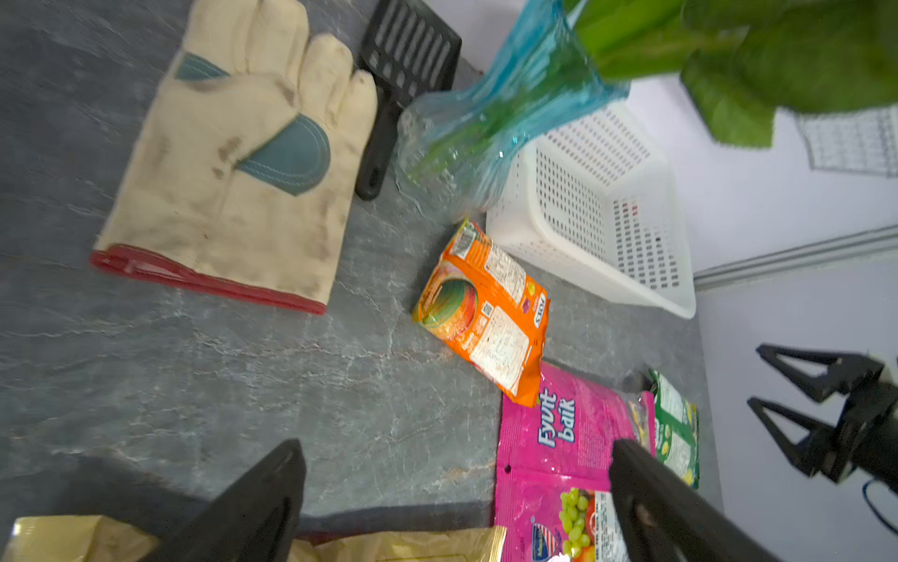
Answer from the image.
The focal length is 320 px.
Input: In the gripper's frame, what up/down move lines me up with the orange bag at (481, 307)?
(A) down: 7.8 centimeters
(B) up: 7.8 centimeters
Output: A
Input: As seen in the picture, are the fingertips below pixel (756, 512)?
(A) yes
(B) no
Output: B
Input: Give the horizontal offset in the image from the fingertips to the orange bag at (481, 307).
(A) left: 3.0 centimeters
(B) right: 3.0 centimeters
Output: B
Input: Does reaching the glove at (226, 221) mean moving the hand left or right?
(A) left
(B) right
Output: A
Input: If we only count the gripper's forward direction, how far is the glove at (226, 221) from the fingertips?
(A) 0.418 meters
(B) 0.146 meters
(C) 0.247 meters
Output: B
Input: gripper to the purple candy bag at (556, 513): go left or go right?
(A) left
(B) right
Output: B
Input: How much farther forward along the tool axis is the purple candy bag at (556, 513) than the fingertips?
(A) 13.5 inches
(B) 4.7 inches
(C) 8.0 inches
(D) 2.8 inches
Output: B
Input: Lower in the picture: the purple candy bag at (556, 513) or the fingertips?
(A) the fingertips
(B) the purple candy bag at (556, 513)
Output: B
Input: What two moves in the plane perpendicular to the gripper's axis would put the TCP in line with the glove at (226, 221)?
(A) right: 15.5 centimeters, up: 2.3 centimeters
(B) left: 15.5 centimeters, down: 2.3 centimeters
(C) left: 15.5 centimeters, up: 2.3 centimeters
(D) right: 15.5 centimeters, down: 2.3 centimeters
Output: C
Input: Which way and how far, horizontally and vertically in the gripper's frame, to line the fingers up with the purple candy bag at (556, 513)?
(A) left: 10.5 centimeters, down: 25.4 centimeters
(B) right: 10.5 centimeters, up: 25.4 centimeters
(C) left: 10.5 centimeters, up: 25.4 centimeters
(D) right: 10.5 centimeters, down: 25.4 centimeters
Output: D
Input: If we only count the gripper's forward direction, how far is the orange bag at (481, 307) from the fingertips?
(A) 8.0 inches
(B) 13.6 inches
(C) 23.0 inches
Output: A
